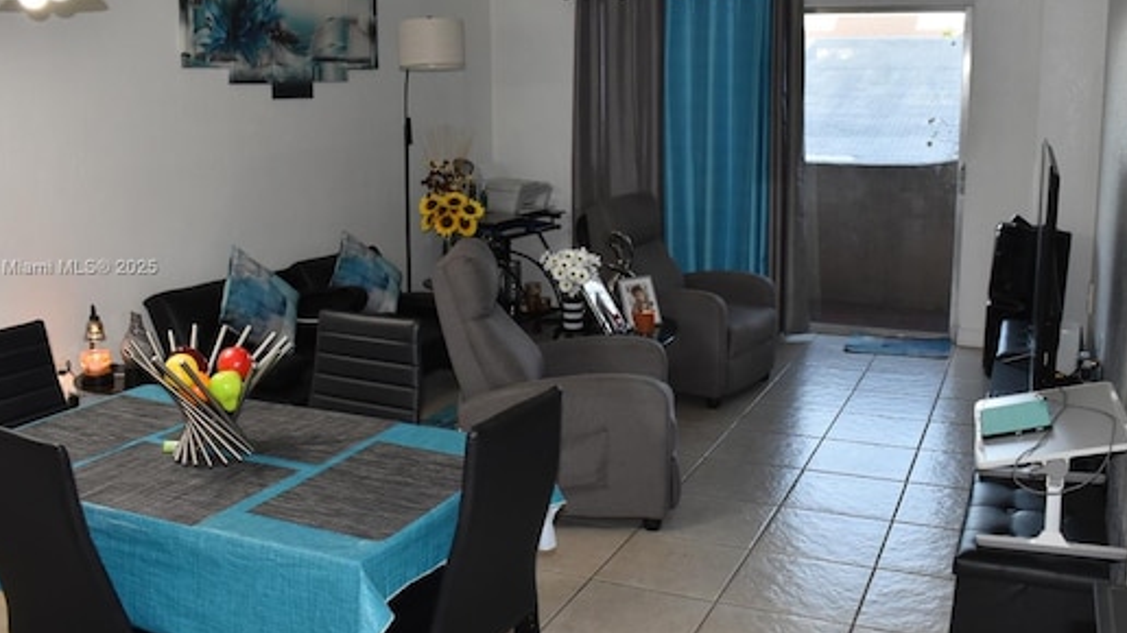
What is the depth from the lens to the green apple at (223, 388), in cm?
289.8
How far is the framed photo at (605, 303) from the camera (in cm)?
531.2
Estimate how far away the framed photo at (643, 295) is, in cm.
554.3
